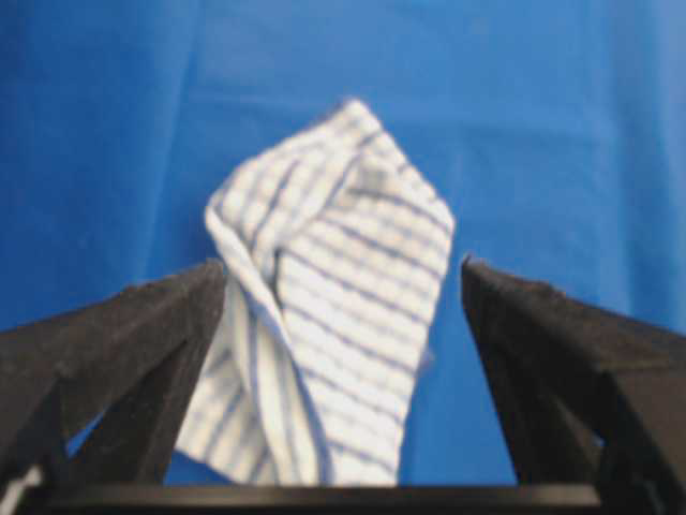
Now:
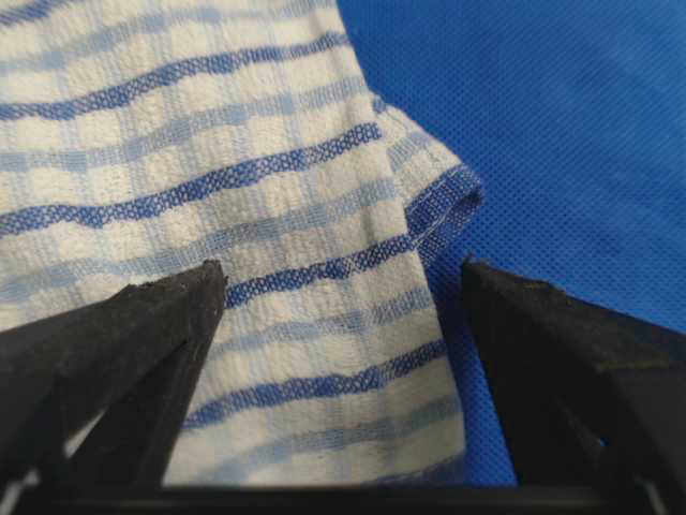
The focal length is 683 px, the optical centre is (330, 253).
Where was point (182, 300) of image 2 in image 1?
on the gripper
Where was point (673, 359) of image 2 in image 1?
on the gripper
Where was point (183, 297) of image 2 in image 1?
on the gripper
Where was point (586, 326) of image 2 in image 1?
on the gripper
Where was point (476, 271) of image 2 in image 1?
on the gripper
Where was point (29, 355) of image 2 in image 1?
on the gripper
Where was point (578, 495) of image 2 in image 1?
on the gripper
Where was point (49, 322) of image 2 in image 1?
on the gripper
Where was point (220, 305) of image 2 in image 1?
on the gripper
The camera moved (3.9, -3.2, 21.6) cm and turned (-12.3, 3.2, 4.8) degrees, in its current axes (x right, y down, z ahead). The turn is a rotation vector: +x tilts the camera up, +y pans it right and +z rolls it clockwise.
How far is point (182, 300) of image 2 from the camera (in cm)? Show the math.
In image 1: it moves with the camera, so can't triangulate
Depth ≈ 13.4 cm
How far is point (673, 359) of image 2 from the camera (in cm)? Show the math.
In image 1: it moves with the camera, so can't triangulate
Depth ≈ 9.7 cm
